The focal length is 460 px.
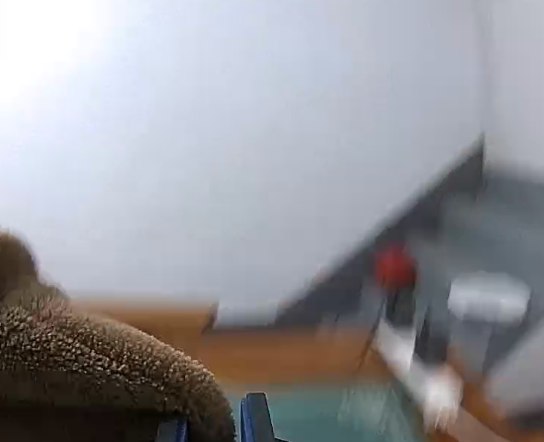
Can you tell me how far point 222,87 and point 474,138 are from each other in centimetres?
122.0

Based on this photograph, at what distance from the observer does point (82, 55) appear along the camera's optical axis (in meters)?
1.922

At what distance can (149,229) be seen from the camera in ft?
6.777

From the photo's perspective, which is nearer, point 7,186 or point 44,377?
point 44,377

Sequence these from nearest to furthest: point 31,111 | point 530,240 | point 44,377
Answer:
point 44,377 < point 530,240 < point 31,111

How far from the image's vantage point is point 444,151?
208.5 centimetres

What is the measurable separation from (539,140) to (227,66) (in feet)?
4.484

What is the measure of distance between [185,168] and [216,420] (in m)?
1.996

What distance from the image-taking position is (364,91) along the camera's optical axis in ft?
6.611

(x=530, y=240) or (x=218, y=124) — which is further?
(x=218, y=124)

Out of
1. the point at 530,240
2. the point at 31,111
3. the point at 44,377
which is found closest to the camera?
the point at 44,377

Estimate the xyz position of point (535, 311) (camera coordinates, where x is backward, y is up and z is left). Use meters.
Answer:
(-1.289, -0.260, -0.861)

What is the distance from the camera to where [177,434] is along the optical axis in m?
0.082

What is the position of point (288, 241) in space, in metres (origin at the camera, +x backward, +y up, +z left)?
(-2.109, -0.092, -0.077)

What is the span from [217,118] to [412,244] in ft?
3.547

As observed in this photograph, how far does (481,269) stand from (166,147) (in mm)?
1441

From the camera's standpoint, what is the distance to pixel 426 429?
1.776 ft

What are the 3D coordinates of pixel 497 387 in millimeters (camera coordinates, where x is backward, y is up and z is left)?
(-1317, -518, -764)

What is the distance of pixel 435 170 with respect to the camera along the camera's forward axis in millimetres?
2098

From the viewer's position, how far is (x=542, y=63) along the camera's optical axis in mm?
1530

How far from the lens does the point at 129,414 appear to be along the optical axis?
0.288 ft

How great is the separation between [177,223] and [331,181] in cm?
72.3

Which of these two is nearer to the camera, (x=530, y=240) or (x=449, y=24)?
(x=530, y=240)
